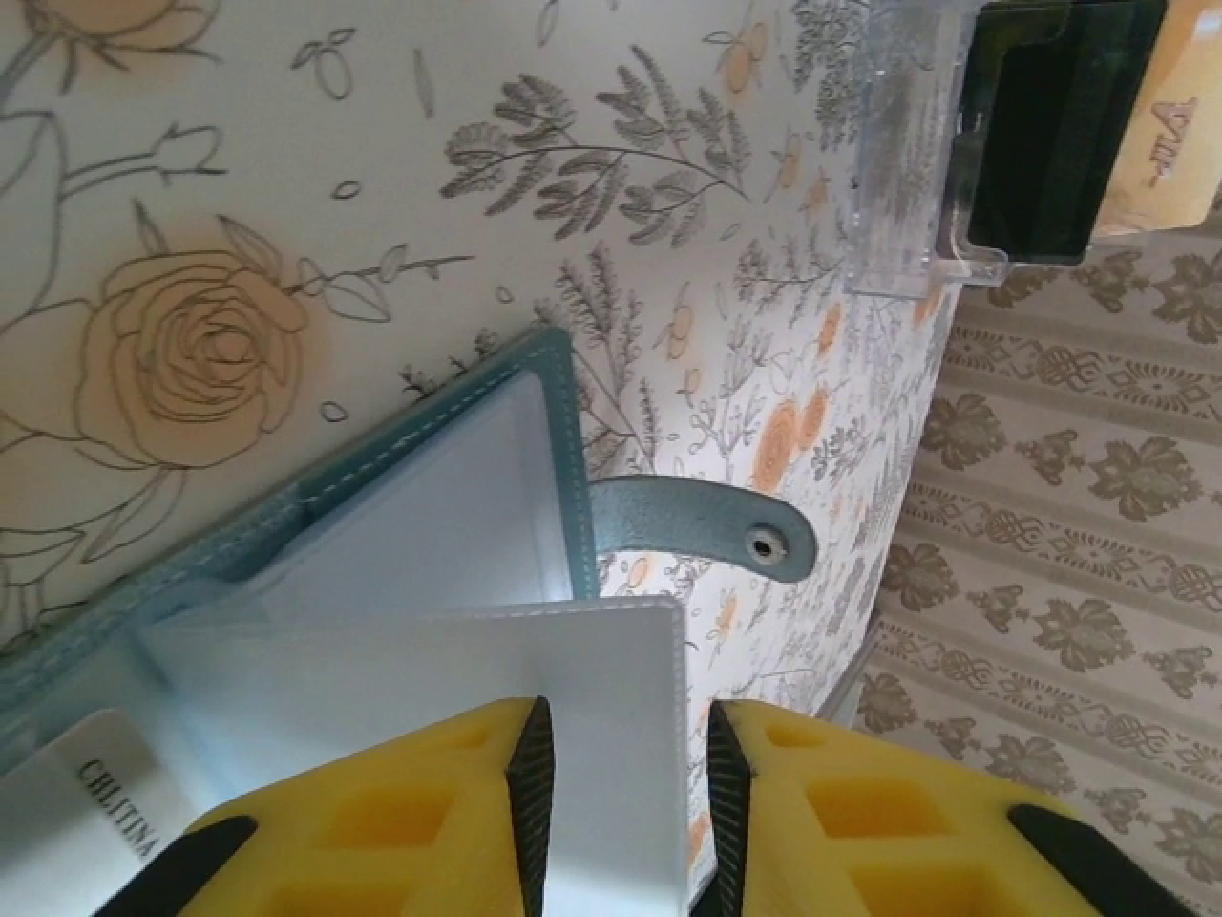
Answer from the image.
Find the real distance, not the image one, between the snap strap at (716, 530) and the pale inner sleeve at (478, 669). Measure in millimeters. Around 85 millimeters, point to point.
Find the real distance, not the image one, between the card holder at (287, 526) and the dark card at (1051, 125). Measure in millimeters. Around 277 millimeters, point to point.
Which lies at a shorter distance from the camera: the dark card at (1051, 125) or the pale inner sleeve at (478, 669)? Closer: the pale inner sleeve
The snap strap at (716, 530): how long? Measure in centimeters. close to 4.9 centimeters
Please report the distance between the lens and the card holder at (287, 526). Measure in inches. 4.0 inches.
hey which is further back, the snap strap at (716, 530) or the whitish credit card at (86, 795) The snap strap is more distant.
